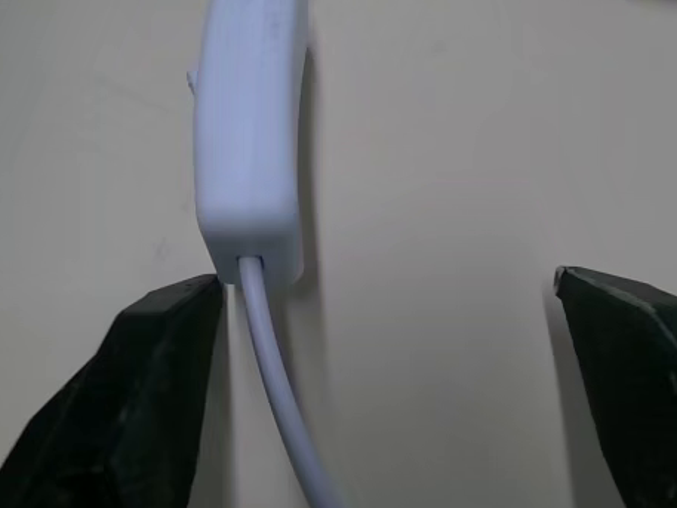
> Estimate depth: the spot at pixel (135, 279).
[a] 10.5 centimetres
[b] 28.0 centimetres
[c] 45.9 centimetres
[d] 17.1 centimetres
[a] 10.5 centimetres
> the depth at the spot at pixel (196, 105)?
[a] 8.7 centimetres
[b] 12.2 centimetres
[a] 8.7 centimetres
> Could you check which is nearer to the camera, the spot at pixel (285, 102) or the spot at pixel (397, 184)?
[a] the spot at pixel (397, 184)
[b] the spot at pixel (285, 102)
[b] the spot at pixel (285, 102)
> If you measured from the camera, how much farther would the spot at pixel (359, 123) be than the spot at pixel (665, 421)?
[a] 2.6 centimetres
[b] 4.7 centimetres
[b] 4.7 centimetres
